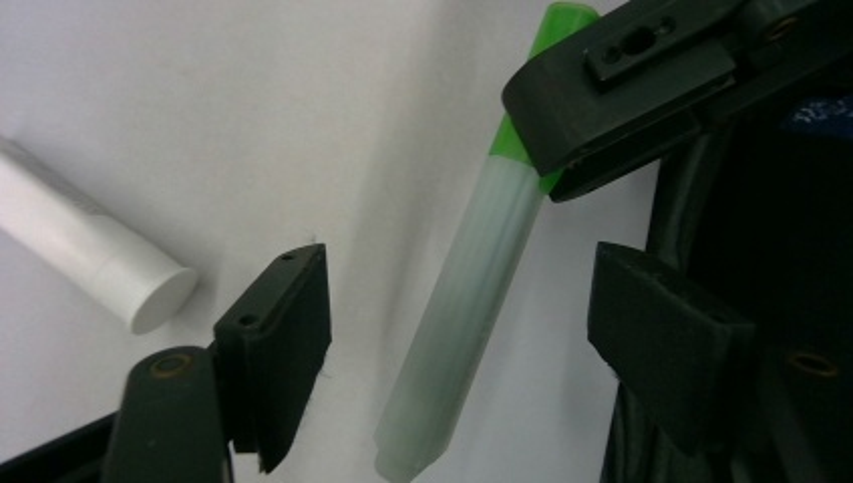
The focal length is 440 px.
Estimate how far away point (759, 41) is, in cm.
8.0
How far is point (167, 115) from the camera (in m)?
0.16
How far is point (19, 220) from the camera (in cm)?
13.9
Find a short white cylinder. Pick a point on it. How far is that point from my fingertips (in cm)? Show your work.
Where the fingertips would meet: pixel (463, 270), depth: about 11.4 cm
Short white cylinder: pixel (95, 250), depth: about 13.8 cm
Forward = object depth - fingertip depth = 13.8 - 11.4 = 2.4 cm
Right of the fingertips: about -11.5 cm
Down from the fingertips: about -0.5 cm
Distance = sqrt(forward^2 + right^2 + down^2) = sqrt(2.4^2 + (-11.5)^2 + (-0.5)^2) = 11.8 cm
